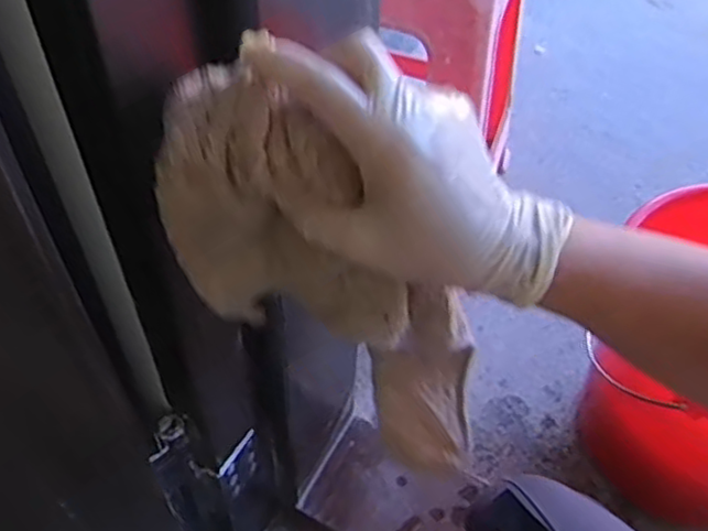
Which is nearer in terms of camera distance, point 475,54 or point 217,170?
point 217,170

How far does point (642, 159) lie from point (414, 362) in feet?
3.49

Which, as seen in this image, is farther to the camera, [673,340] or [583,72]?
[583,72]

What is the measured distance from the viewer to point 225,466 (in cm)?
69.0

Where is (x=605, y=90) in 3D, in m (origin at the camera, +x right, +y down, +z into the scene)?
(0.495, -0.344, 1.473)

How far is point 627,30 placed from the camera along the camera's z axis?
1.56 meters

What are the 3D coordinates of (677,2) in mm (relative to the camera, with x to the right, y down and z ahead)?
(709, -575, 1630)

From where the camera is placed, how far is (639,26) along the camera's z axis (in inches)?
62.09

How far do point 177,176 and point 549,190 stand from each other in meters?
1.03

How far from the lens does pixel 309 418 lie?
3.304ft

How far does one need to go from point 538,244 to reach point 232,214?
140 millimetres

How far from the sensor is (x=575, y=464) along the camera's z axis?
951 mm

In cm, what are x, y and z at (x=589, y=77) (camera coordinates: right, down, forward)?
(47.2, -37.6, 149.7)

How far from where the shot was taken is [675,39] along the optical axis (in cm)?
156.6

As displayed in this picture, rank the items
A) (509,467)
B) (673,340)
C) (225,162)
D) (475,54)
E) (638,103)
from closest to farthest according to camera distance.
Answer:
(225,162)
(673,340)
(475,54)
(509,467)
(638,103)

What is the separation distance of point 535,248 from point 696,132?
3.931 feet

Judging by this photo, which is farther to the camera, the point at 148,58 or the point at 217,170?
the point at 148,58

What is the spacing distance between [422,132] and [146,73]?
0.15m

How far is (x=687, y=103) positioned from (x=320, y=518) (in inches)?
41.98

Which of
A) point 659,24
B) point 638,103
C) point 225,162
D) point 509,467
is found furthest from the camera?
point 659,24

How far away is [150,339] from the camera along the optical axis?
1.797 feet

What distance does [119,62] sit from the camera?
1.195 ft

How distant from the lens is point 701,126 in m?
1.38
